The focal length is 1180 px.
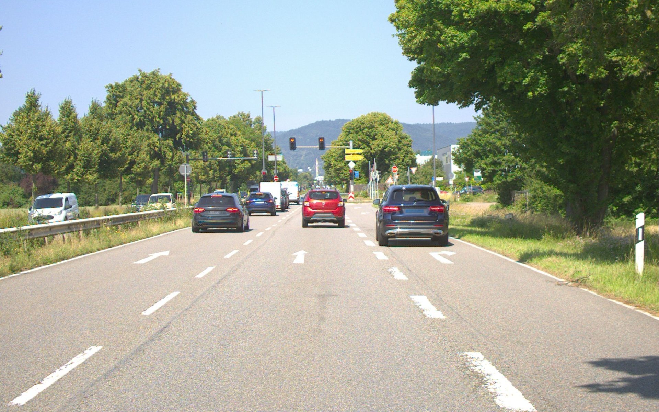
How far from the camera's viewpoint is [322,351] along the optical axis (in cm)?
1107

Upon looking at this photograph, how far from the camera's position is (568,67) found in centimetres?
3421

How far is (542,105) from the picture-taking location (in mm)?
33846

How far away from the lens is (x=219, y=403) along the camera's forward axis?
8350 millimetres

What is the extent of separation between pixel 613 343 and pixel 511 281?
778 cm

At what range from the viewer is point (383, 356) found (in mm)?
10782

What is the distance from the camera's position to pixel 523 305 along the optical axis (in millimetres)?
15685

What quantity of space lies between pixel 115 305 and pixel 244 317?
2.31 meters

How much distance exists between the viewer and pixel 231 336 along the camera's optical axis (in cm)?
1212

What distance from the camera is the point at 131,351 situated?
1099cm

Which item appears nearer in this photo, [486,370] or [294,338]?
[486,370]

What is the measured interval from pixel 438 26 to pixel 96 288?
735 inches

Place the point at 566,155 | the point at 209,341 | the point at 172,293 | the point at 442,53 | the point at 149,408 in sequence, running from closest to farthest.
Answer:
the point at 149,408 < the point at 209,341 < the point at 172,293 < the point at 566,155 < the point at 442,53

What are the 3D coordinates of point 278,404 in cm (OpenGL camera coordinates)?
(-34, -141, -827)

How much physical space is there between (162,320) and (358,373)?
4.40 m

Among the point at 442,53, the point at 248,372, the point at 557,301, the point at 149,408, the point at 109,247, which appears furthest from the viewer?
the point at 442,53

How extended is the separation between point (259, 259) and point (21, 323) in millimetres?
12202

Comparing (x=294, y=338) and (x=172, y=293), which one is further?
(x=172, y=293)

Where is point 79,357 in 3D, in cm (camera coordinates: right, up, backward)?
(-226, -140, -1071)

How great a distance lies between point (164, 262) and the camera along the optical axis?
24.3m

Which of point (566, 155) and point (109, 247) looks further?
point (566, 155)

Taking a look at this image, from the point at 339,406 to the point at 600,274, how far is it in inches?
467

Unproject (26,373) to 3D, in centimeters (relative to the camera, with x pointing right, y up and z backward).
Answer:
(-250, -141, -977)
